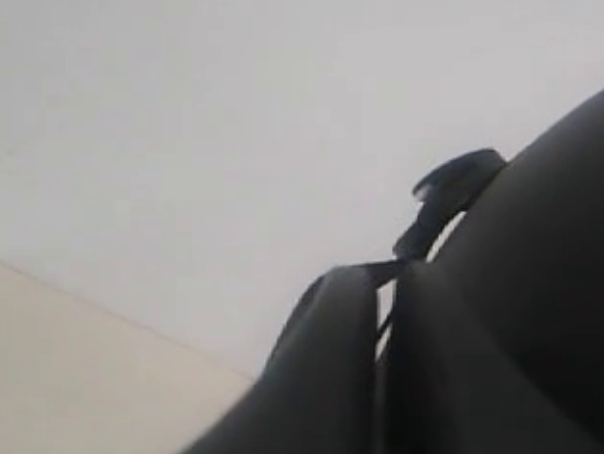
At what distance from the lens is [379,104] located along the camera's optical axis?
0.628 meters

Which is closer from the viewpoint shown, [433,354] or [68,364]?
[433,354]

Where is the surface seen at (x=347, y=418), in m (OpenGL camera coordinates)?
(0.004, -0.016, -0.082)

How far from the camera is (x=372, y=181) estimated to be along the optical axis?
0.695m

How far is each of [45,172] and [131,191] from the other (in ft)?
0.191

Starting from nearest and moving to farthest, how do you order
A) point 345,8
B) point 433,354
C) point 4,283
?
point 433,354 → point 345,8 → point 4,283

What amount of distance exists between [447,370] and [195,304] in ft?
2.331

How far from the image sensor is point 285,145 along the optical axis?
647 mm

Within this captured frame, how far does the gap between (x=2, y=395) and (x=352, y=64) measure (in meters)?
0.328

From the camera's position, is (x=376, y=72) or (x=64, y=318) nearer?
(x=376, y=72)

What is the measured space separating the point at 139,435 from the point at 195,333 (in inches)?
3.52

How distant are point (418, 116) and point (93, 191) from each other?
22.4cm

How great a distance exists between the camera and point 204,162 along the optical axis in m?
0.649

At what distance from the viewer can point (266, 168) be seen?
0.665m

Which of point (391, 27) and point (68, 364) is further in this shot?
point (68, 364)

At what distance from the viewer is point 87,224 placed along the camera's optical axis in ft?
2.243

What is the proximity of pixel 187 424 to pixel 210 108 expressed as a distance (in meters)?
0.378

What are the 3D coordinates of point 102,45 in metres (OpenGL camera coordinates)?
(-0.114, 0.105, -0.552)

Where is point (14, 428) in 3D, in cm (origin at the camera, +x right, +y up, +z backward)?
(-19.0, -13.2, -68.1)

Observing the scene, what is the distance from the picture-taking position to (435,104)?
635 millimetres

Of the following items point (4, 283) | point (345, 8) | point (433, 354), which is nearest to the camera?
point (433, 354)

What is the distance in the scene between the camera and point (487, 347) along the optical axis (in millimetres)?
95

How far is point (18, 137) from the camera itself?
0.605 metres
